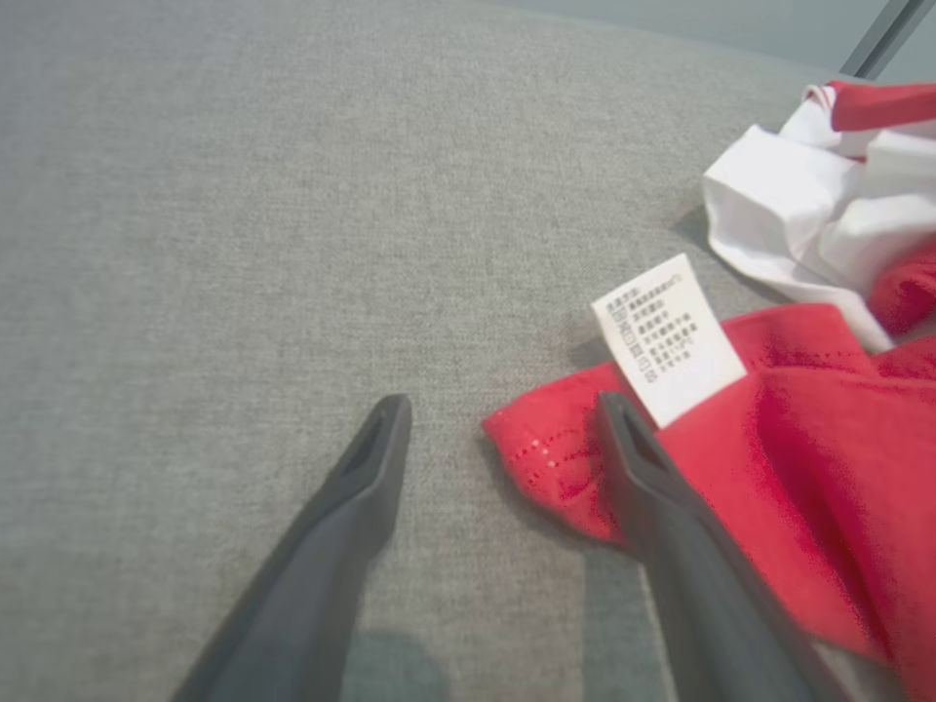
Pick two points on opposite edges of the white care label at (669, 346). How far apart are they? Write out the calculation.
True span ≈ 3.1 cm
Endpoints: (634, 277), (699, 403)
Apparent span = √((699 - 634)² + (403 - 277)²) = 142 px
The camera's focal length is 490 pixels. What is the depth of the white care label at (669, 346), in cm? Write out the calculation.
Depth = focal length · true span / apparent span = 490 · 3.1 / 142 = 10.7 cm
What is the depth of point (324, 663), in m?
0.062
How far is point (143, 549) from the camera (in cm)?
8.5
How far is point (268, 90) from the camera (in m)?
0.168
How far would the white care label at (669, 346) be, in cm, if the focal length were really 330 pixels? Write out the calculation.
Depth = focal length · true span / apparent span = 330 · 3.1 / 142 = 7.2 cm
